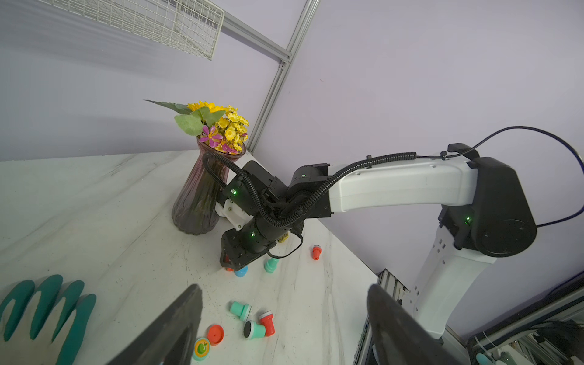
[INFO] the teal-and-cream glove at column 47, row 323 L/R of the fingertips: left
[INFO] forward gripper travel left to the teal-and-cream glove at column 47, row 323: 8.7 cm
